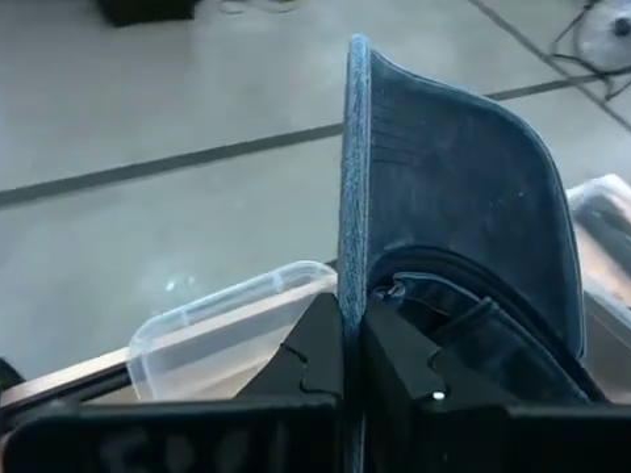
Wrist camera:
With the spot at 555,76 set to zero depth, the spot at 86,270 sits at -131 cm.
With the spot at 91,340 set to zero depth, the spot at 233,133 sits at 67 cm.
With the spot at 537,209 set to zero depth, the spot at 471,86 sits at 231 cm.
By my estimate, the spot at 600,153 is 232 cm from the camera.
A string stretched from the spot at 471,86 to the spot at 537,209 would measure 260 cm.
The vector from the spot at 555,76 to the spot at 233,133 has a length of 214 cm.
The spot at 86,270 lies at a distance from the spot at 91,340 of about 26 cm.
